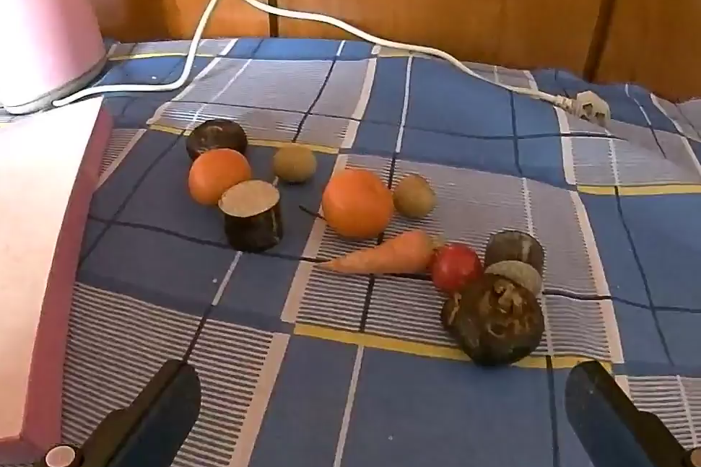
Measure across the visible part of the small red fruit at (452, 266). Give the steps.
Actual size ≈ 2.6 cm
Opposite edges: (433, 281), (474, 251)
Size in pixels = √((474 − 433)² + (281 − 251)²) = 51 px
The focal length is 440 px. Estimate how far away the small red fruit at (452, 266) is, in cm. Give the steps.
Distance = focal length × actual size / size in pixels = 440 × 2.6 / 51 = 22.4 cm
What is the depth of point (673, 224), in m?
0.28
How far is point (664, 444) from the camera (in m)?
0.07
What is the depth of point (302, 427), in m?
0.17
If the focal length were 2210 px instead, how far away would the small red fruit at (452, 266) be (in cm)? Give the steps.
Distance = focal length × actual size / size in pixels = 2210 × 2.6 / 51 = 112.7 cm
